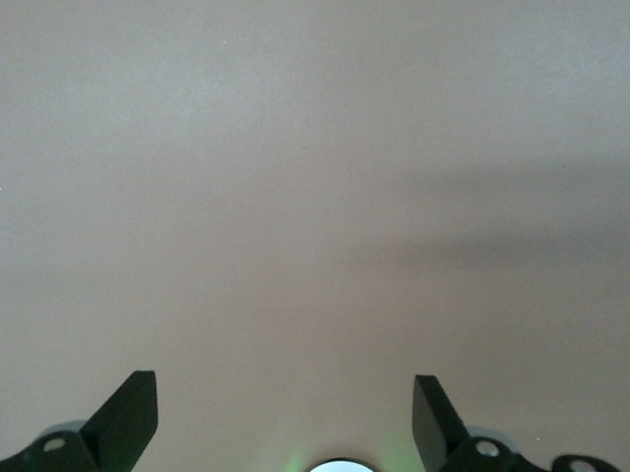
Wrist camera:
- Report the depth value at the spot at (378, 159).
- approx. 57.8 centimeters
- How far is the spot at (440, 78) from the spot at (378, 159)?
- approx. 12.7 centimeters
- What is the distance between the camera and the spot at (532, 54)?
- approx. 53.9 centimeters
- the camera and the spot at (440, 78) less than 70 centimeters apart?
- yes
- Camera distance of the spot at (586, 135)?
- approx. 55.8 centimeters
